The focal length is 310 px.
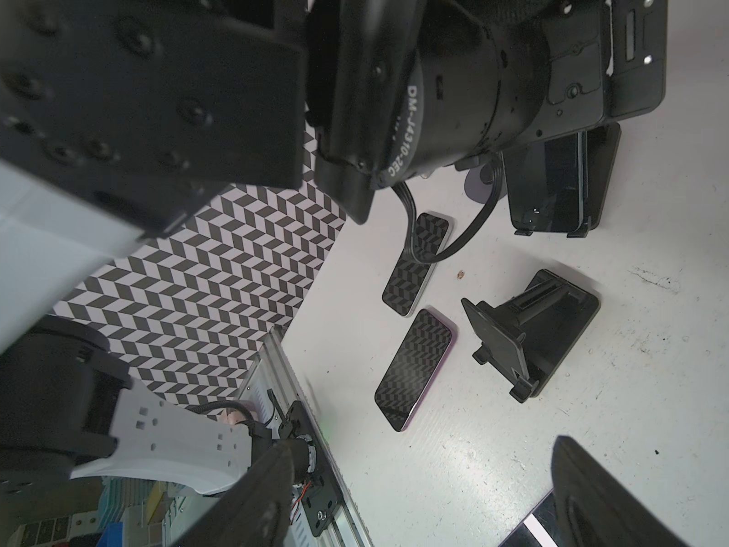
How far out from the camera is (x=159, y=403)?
335mm

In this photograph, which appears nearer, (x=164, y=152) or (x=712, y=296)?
(x=164, y=152)

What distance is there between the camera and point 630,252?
0.847 ft

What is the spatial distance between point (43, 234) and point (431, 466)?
0.371m

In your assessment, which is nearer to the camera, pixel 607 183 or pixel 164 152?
pixel 164 152

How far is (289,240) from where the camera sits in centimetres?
65.1

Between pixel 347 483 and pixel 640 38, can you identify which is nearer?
pixel 640 38

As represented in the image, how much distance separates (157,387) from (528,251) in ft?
2.401

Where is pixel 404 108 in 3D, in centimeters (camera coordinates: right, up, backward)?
(1.4, 4.8, -9.6)

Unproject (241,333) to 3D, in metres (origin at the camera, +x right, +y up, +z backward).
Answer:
(-0.260, -0.126, -0.703)

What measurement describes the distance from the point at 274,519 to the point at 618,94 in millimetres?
210

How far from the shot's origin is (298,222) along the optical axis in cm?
64.2

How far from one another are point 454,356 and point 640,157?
27.7 centimetres

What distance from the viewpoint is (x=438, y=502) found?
32.2 cm

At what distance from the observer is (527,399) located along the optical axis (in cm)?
27.5

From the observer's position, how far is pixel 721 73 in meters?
0.249

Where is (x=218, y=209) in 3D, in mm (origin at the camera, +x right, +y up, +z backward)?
(-242, 99, -569)

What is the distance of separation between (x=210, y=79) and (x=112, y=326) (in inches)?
25.42

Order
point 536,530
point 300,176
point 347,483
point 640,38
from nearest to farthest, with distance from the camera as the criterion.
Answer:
point 300,176 < point 640,38 < point 536,530 < point 347,483

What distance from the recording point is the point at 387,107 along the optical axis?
96 mm

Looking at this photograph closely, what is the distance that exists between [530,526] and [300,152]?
0.340 metres

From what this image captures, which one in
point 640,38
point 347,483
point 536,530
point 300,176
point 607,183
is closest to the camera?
point 300,176

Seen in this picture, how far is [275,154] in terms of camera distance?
89 millimetres
